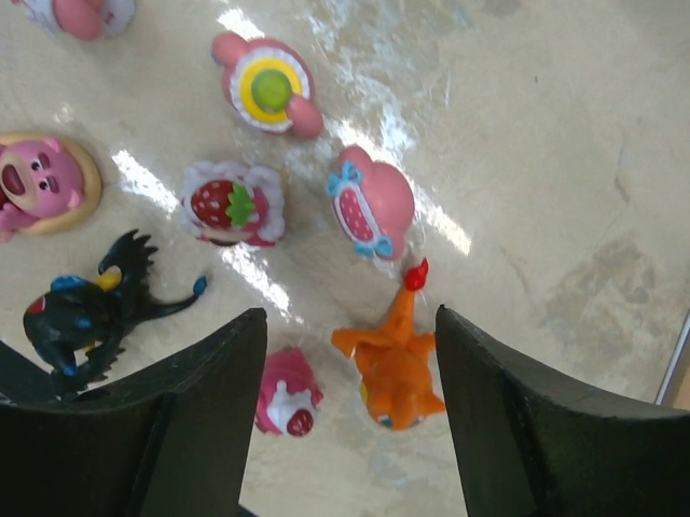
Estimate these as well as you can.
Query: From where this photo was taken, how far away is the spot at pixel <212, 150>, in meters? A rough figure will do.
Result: The depth is 0.23 m.
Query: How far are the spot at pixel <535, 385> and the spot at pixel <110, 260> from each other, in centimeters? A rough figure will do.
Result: Estimated: 20 cm.
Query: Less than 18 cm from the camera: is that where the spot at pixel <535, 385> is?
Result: Yes.
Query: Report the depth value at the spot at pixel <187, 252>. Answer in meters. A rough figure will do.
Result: It's roughly 0.24 m from the lens.
